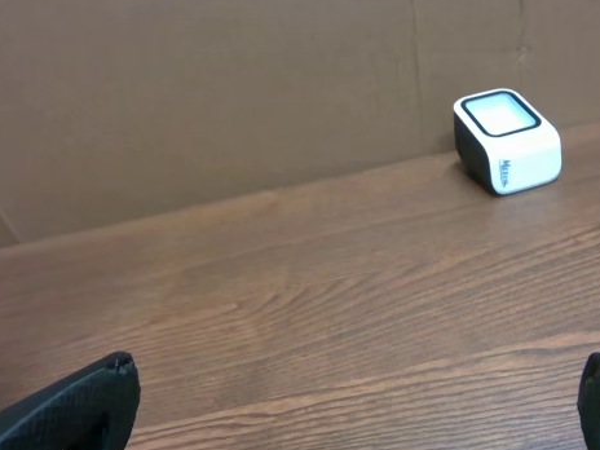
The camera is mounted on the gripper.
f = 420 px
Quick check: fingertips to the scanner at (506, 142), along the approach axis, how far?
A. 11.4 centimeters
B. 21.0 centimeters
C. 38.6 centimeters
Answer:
C. 38.6 centimeters
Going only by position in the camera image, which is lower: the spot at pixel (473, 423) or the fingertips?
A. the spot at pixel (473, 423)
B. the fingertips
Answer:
A. the spot at pixel (473, 423)
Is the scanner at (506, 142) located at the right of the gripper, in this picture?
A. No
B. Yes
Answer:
B. Yes
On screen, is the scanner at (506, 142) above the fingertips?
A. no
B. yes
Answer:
B. yes
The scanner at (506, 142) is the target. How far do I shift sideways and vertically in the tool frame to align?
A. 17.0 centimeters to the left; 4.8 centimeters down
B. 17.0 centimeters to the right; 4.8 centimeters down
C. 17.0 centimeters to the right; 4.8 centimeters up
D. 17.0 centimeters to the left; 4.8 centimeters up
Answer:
B. 17.0 centimeters to the right; 4.8 centimeters down
